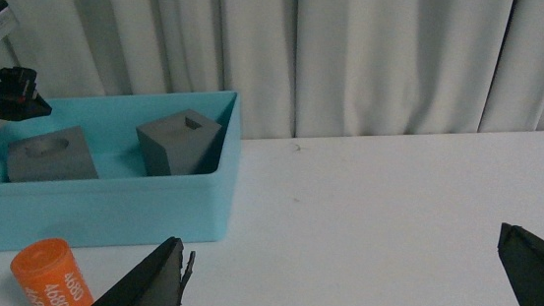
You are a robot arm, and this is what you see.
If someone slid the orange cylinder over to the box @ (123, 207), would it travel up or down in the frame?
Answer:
Up
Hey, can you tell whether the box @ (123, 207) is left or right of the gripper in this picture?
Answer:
Left
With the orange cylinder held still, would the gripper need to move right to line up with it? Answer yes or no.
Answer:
No
